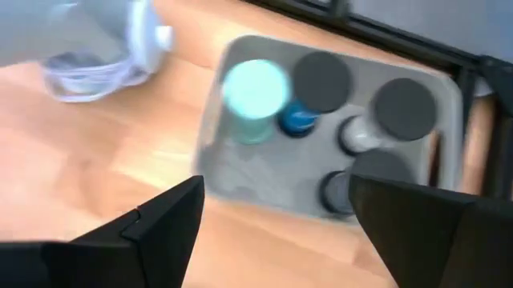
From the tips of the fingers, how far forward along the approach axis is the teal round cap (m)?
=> 0.088 m.
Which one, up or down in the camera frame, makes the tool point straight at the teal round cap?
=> Up.
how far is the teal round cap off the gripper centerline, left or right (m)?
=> Left: 0.009 m.
